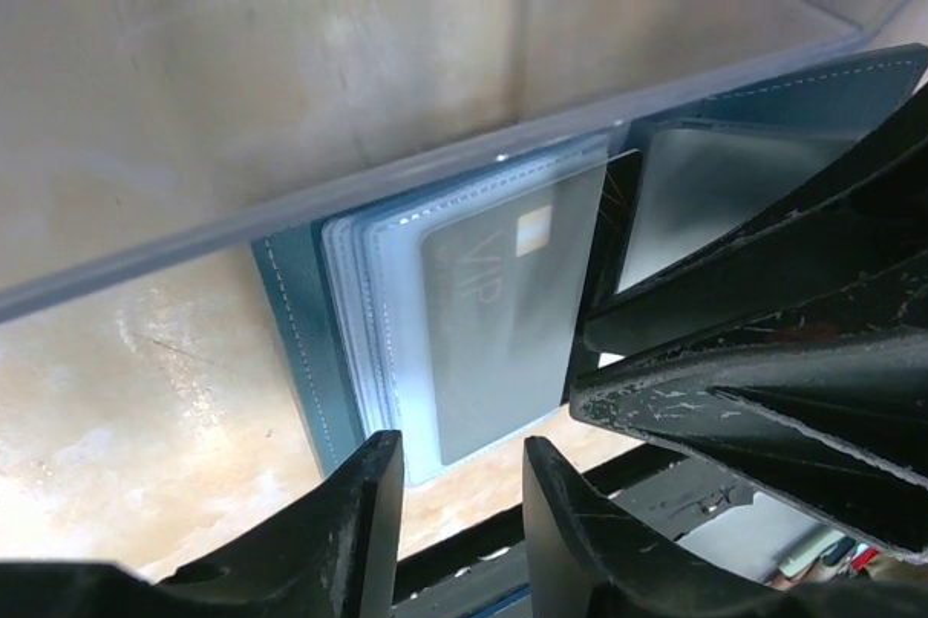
To reach the holder at 294,328, which way would the dark card marked VIP at 504,322 need to slide across the image, right or left?

Left

Does moving the gripper forward 40 mm result in the fingertips passing the dark card marked VIP at 504,322?

Yes

